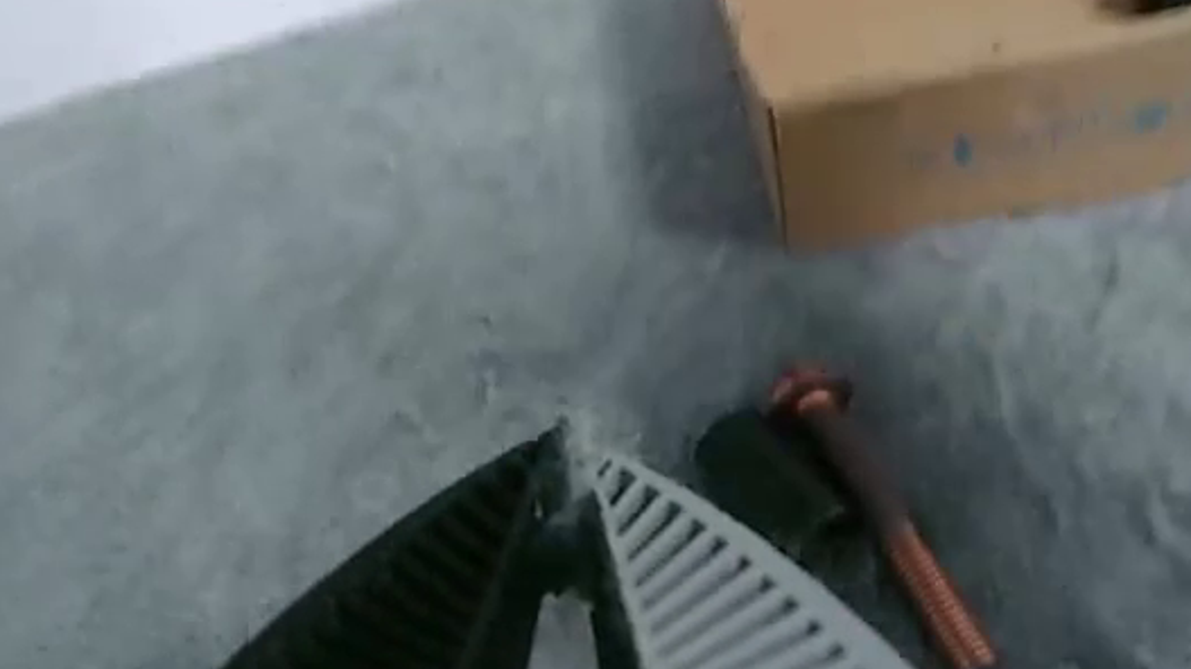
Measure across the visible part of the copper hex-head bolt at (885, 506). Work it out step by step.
True size ≈ 6.9 cm
Edges: (793, 371), (995, 666)
Size in pixels = √((995 − 793)² + (666 − 371)²) = 358 px
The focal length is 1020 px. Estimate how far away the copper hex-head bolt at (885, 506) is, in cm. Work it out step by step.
Depth = focal length × true size ÷ size in pixels = 1020 × 6.9 ÷ 358 = 19.7 cm
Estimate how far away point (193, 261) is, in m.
0.314
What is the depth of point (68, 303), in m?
0.312
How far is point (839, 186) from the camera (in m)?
0.249
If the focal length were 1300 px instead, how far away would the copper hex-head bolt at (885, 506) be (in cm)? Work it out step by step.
Depth = focal length × true size ÷ size in pixels = 1300 × 6.9 ÷ 358 = 25.1 cm
